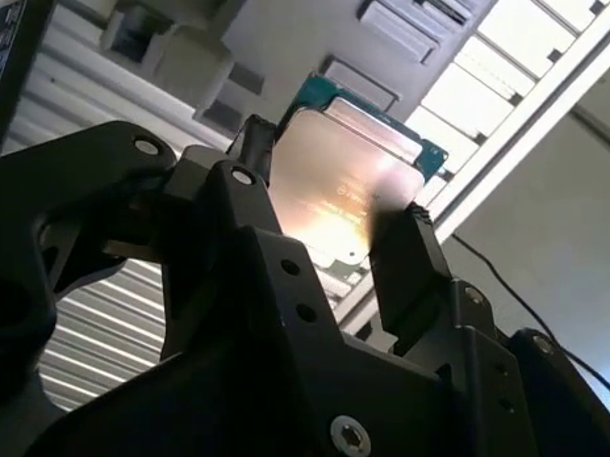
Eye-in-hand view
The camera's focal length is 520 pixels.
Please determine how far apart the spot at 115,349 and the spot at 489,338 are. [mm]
508 millimeters.
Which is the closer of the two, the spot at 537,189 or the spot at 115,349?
The spot at 115,349.
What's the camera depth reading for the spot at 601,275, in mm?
1568 millimeters.
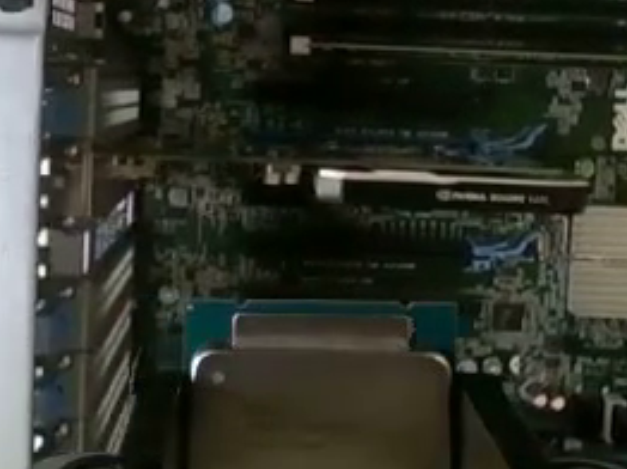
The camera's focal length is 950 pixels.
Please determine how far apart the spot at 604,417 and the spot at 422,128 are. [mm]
137 millimeters.
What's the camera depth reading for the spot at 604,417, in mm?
399 millimeters.
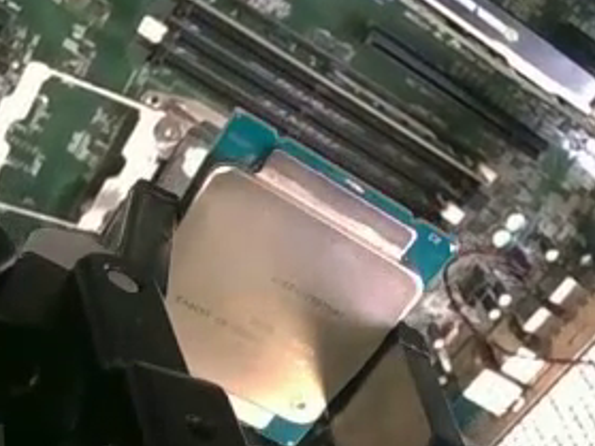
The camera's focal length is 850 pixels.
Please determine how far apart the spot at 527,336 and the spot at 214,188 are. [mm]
286 millimeters.
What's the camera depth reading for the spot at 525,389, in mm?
387 millimeters.
